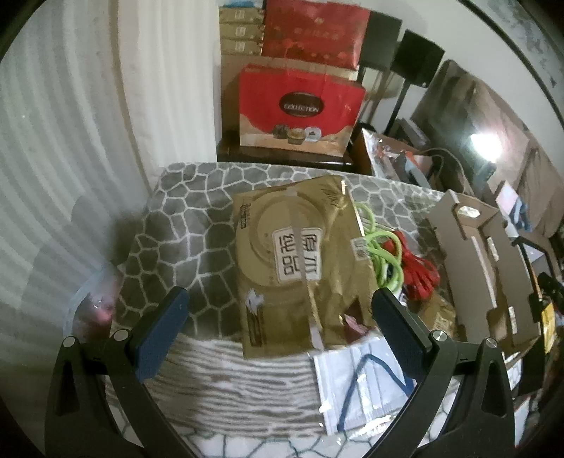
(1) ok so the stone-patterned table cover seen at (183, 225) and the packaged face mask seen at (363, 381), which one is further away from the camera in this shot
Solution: stone-patterned table cover
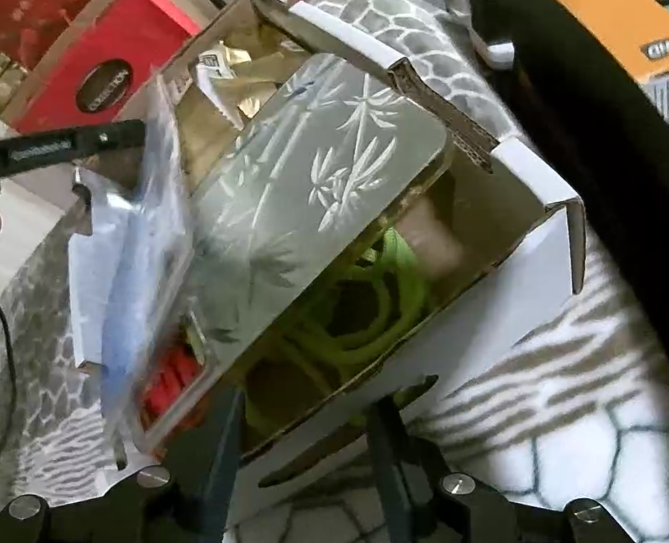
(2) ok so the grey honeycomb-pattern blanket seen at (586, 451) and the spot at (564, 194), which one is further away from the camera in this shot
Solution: grey honeycomb-pattern blanket seen at (586, 451)
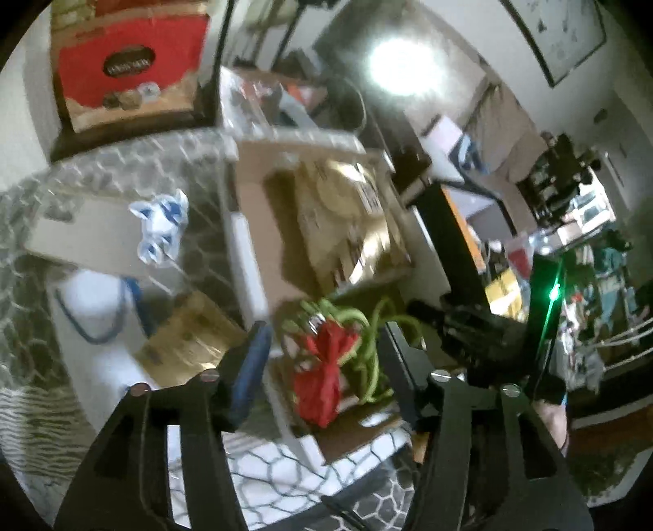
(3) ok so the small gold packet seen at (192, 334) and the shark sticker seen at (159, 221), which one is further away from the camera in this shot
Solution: shark sticker
